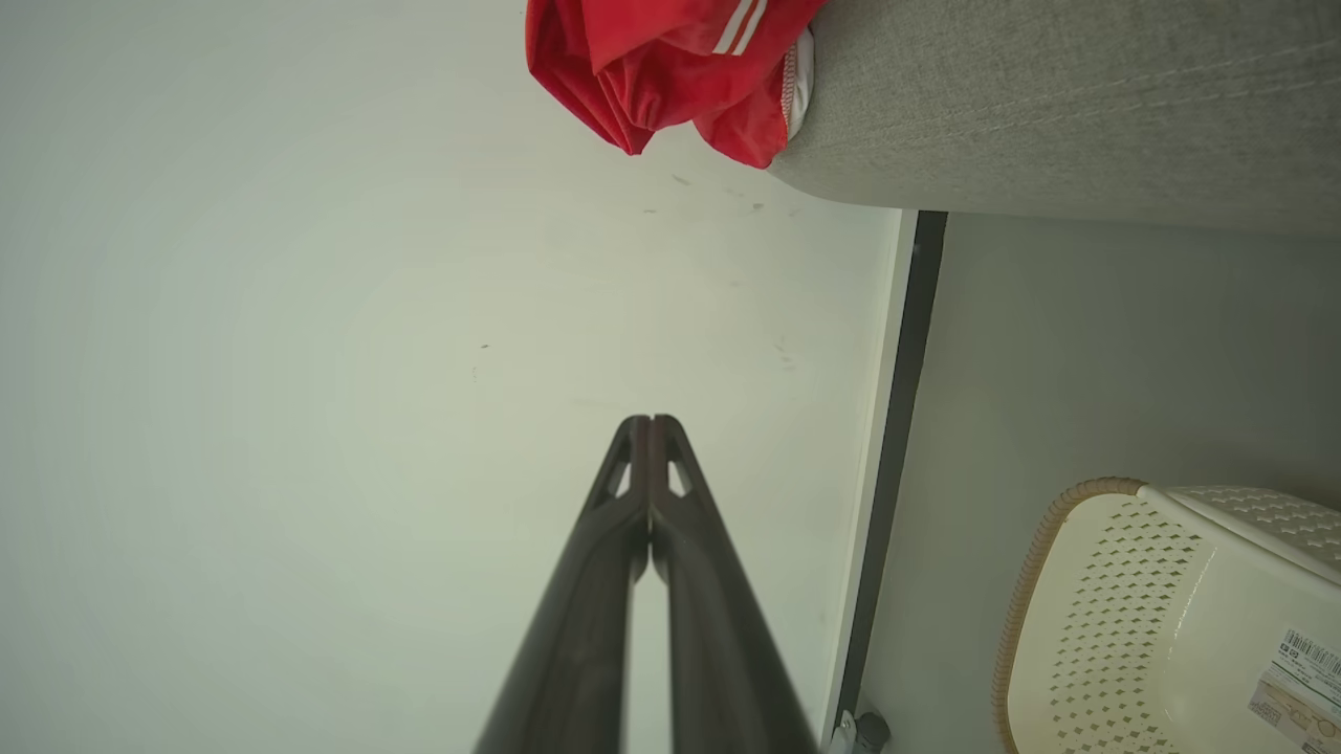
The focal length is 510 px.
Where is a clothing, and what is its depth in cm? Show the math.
Pixel: (671, 74)
Opposite edges: (541, 84), (782, 84)
Apparent size = 782 - 541 = 241 px
Real size ≈ 13.0 cm
Depth = focal length · real size / apparent size = 510 · 13.0 / 241 = 27.5 cm
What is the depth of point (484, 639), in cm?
83.2
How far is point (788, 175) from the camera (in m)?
0.399
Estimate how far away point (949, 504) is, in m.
0.681
